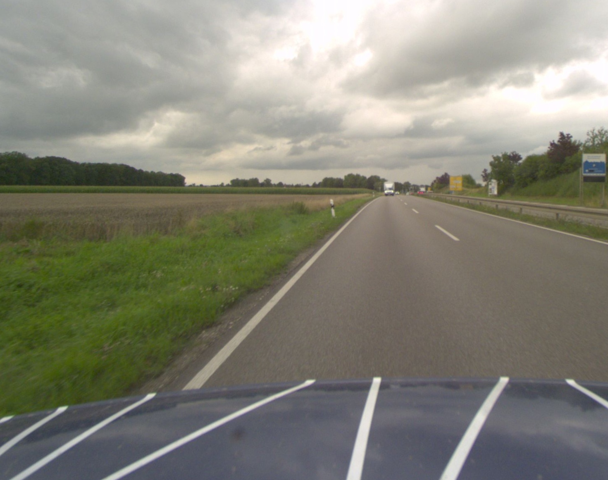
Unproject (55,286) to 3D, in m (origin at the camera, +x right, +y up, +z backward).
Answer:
(-3.91, -0.68, -7.25)

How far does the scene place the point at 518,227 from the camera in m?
13.2

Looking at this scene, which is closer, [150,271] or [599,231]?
[150,271]

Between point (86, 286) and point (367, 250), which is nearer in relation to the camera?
point (86, 286)

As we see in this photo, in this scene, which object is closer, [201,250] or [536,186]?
[201,250]

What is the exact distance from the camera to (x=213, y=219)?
47.6 ft

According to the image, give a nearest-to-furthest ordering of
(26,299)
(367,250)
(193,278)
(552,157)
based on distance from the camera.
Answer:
(26,299) < (193,278) < (367,250) < (552,157)

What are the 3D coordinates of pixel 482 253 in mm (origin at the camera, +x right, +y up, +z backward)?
(4368, -360, -8588)

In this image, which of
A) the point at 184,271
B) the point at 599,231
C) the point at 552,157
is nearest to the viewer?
the point at 184,271

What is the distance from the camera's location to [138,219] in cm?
1504

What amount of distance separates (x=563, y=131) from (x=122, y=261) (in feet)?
221

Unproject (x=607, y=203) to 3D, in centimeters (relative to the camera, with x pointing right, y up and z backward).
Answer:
(2910, 316, -3098)

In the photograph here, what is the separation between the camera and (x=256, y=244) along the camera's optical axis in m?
12.6

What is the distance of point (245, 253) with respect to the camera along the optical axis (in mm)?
10984

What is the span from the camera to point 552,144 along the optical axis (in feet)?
180

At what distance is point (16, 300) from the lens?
6.48 meters

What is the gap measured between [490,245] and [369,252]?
3396 millimetres

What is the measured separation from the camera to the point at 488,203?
2158 centimetres

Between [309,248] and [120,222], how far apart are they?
7062 millimetres

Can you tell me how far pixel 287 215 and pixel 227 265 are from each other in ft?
40.6

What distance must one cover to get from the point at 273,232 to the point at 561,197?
47.8m

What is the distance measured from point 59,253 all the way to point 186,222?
3.88 meters

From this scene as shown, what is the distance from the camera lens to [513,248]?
912 cm
